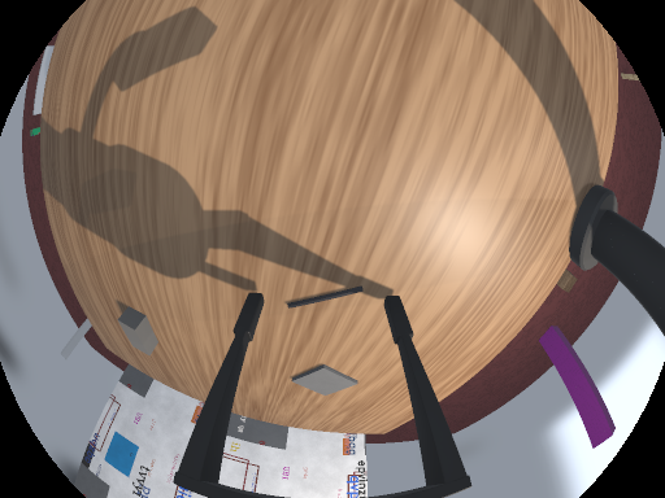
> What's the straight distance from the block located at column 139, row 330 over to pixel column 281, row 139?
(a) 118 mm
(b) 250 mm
b
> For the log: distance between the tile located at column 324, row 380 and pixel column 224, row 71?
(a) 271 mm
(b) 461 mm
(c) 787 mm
a
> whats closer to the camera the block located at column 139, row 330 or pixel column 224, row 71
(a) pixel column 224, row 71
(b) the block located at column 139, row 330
a
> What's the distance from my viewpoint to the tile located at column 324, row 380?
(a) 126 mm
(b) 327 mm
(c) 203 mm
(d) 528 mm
c
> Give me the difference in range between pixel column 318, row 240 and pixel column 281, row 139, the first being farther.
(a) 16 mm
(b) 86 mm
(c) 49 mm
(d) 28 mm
d
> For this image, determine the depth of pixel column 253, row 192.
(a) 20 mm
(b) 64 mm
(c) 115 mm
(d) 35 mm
c
